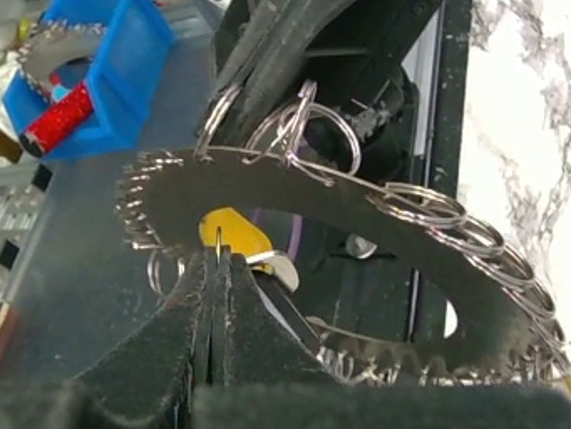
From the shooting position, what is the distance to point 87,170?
0.849m

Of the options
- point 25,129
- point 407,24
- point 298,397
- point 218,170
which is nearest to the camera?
point 298,397

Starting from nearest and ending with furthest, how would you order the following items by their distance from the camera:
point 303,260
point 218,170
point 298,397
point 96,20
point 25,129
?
point 298,397 → point 218,170 → point 303,260 → point 25,129 → point 96,20

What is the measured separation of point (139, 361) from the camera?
87mm

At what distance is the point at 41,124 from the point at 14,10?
2.337 meters

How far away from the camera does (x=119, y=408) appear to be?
66 mm

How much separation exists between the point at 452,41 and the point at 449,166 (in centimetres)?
16.3

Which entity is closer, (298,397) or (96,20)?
(298,397)

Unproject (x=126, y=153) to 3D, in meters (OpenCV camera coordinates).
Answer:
(-0.204, -0.079, 0.830)

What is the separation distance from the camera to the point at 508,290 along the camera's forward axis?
168 millimetres

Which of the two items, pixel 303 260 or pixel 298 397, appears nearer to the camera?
pixel 298 397

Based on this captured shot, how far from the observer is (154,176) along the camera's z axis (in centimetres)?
17.6

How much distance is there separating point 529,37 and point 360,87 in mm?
501

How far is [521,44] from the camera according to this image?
65.8 centimetres

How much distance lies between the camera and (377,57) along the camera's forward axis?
0.222 metres

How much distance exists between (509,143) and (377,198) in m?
0.480

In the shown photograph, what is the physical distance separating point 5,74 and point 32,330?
149.4 cm

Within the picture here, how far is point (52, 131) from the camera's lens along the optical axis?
76.7 centimetres

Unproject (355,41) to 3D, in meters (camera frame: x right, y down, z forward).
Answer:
(0.023, -0.057, 0.214)

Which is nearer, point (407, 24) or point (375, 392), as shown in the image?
point (375, 392)

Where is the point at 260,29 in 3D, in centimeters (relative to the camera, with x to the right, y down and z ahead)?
(-0.7, -4.8, 16.9)

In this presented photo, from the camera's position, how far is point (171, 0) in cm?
98.1

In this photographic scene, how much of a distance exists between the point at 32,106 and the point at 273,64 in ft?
2.442
